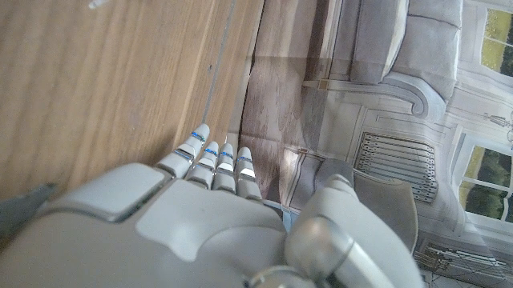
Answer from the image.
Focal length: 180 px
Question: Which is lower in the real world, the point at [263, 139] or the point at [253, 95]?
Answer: point at [253, 95]

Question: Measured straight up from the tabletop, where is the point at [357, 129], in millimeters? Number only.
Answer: 350

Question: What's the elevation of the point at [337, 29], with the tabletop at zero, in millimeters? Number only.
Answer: 238

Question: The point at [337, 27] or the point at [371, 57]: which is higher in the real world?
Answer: point at [371, 57]

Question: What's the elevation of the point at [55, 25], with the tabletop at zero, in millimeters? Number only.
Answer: 0

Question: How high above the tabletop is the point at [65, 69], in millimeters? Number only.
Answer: 0

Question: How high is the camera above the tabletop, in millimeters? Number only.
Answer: 90

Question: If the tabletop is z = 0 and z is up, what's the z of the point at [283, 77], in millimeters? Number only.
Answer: 126

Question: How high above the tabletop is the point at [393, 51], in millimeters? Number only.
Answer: 382

